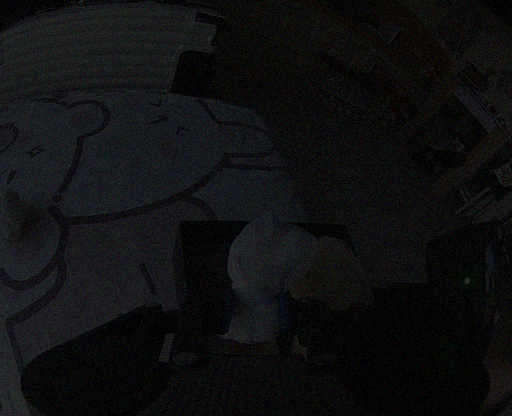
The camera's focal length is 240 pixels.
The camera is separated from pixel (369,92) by 110.5 cm.
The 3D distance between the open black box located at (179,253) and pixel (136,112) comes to 30.0 cm.
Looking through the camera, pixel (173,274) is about 24.5 cm away.
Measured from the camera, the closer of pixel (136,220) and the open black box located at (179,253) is the open black box located at (179,253).
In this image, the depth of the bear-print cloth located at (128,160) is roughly 29.0 cm.
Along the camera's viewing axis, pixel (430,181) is 137.8 cm out.
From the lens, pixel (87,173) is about 25.5 cm away.
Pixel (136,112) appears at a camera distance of 33.7 cm.
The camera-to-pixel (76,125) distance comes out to 27.9 cm.
